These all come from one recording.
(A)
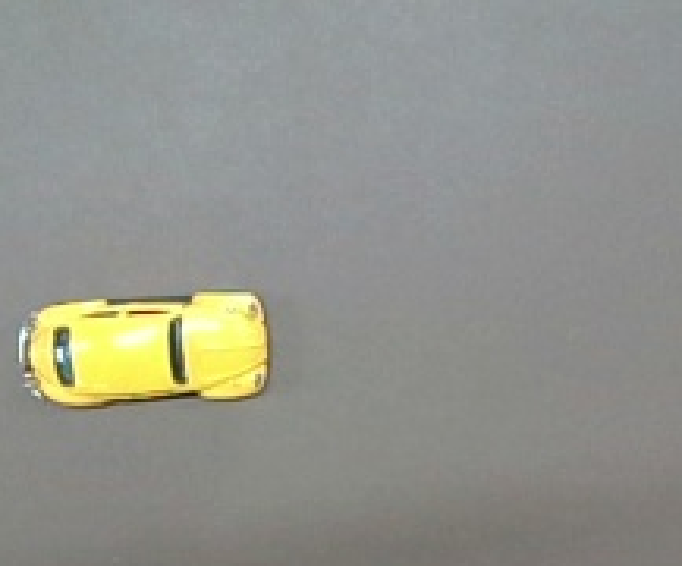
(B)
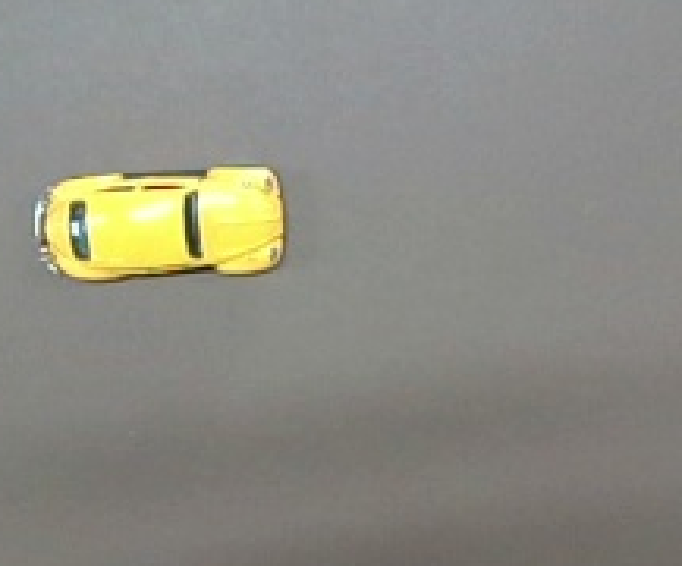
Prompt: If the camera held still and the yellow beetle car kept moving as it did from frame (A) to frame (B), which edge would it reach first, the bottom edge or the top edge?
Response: the top edge

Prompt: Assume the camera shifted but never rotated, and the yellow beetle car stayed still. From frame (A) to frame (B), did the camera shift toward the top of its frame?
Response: no

